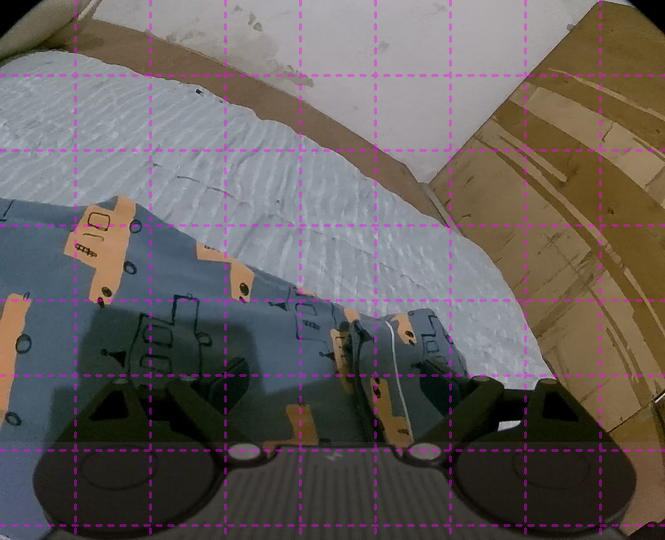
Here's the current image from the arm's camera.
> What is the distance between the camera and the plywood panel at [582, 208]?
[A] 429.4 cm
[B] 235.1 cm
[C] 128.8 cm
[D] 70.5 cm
D
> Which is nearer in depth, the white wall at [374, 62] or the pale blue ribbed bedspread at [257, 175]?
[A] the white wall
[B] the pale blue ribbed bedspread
B
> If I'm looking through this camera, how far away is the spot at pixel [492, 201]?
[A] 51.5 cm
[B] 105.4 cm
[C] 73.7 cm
B
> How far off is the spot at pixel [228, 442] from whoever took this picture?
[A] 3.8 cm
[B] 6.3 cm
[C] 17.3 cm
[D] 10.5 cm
B
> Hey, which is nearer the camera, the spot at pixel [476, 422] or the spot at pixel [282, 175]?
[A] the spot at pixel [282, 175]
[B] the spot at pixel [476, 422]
B
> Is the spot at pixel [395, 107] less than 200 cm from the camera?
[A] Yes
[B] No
A
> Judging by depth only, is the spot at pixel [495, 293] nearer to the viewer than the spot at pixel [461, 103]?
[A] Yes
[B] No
A
